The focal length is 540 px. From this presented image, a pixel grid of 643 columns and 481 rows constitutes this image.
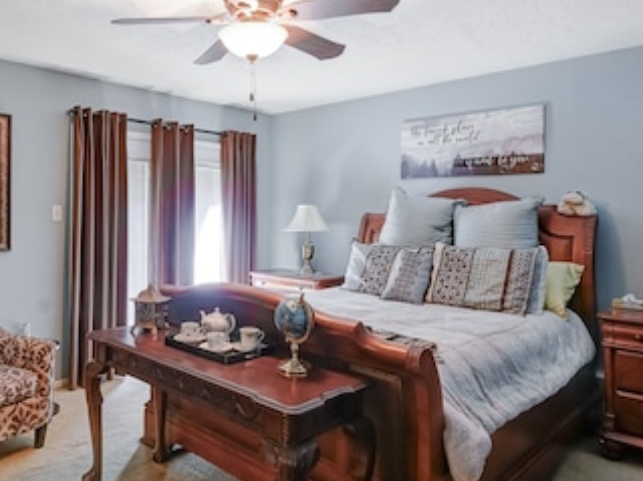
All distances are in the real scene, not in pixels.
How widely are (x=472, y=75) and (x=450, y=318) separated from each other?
2.10 meters

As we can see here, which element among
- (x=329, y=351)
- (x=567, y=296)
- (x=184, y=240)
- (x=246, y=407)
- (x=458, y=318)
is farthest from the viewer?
(x=184, y=240)

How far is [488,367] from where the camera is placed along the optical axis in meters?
2.46

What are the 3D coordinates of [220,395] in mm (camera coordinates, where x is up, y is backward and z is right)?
(-540, -1864, -364)

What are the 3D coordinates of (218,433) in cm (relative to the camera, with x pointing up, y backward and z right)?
(-94, -260, -52)

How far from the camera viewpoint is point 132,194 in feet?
14.1

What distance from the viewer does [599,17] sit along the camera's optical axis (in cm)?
316

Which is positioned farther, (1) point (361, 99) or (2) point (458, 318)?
(1) point (361, 99)

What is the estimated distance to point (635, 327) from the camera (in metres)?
3.31

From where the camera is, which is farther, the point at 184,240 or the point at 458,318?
the point at 184,240

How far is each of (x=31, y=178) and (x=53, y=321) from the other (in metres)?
1.07

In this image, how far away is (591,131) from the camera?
3.91 metres

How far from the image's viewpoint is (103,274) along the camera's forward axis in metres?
3.90

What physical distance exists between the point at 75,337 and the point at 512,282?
2.96 m

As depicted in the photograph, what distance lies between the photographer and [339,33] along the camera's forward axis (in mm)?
3187

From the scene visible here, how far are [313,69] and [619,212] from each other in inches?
86.6

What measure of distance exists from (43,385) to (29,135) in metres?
1.82

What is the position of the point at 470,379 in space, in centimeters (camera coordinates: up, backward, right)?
(-55, -230, 56)

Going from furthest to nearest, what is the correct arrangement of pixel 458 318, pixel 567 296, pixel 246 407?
pixel 567 296, pixel 458 318, pixel 246 407

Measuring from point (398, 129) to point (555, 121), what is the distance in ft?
3.87

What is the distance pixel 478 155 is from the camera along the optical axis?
4310mm

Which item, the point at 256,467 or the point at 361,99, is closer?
the point at 256,467

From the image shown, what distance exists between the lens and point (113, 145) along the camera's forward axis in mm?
3949
